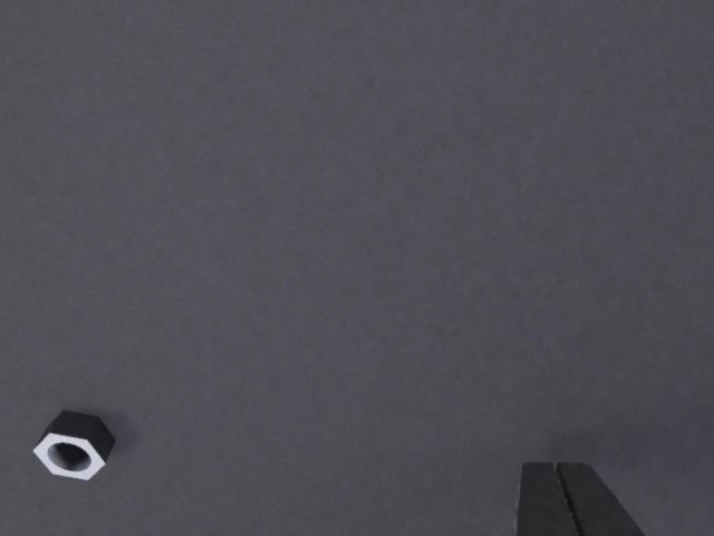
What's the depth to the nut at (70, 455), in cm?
Looks like 11.6 centimetres.

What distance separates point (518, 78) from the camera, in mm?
About 78 millimetres.

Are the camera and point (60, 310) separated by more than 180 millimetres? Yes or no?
No.

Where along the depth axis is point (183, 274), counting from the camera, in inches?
Somewhere near 3.8 inches.

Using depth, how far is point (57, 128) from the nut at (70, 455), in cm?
5.7 centimetres

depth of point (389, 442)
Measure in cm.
11.3 centimetres, roughly.

